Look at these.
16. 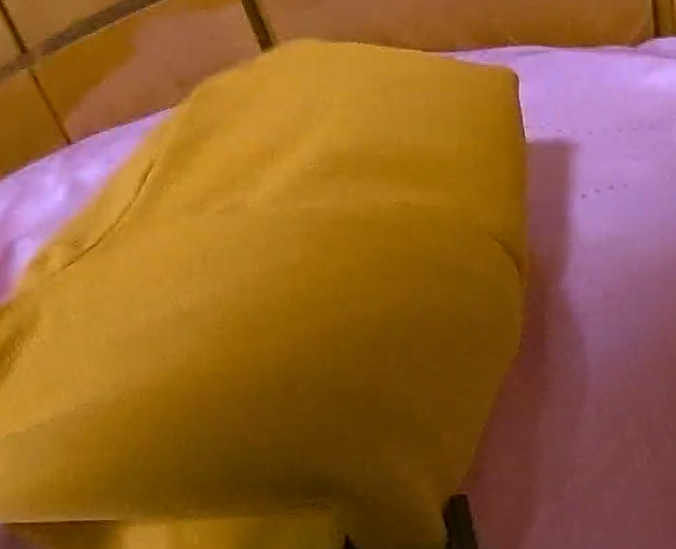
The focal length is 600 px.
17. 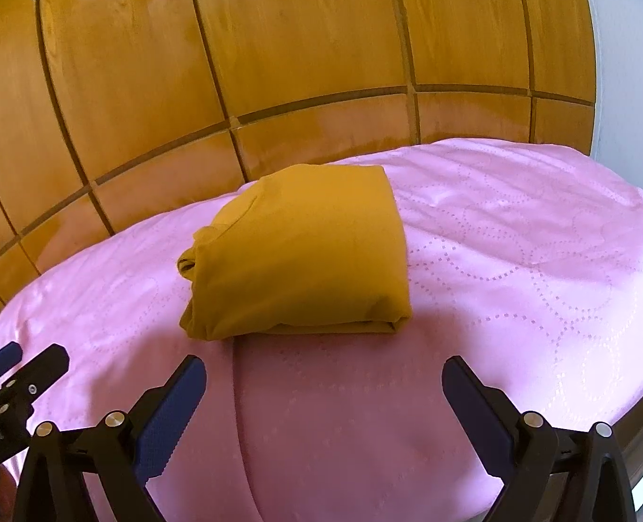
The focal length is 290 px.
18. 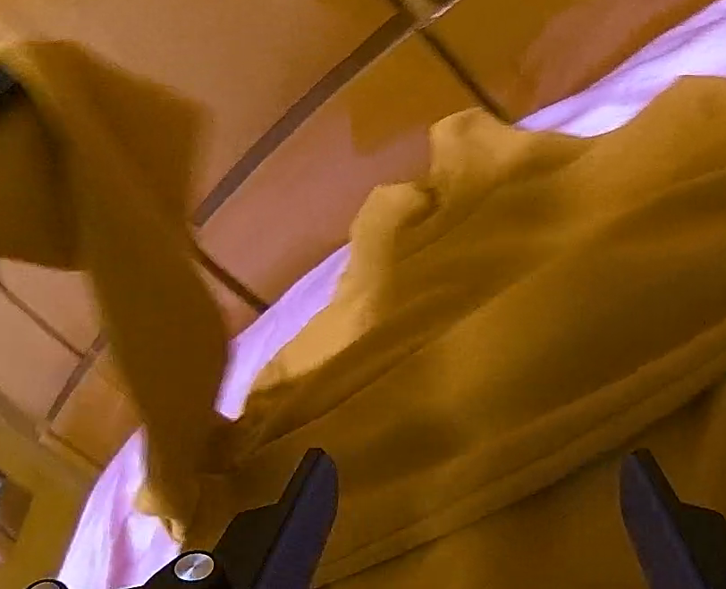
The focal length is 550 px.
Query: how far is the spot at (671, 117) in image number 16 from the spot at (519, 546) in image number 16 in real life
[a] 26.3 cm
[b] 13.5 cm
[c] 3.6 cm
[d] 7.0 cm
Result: [a] 26.3 cm
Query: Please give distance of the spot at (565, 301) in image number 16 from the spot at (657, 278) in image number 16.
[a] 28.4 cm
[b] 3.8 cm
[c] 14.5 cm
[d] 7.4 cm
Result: [b] 3.8 cm
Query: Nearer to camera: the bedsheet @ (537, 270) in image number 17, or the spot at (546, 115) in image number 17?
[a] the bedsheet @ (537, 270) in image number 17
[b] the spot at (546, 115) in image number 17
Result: [a] the bedsheet @ (537, 270) in image number 17
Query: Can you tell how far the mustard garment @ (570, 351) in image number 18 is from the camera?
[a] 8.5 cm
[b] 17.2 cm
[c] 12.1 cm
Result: [b] 17.2 cm
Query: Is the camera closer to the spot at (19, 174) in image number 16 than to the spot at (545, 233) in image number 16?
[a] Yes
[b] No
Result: [b] No
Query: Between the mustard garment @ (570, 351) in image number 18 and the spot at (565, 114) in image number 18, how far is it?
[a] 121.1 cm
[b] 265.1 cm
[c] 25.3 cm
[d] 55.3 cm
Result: [c] 25.3 cm
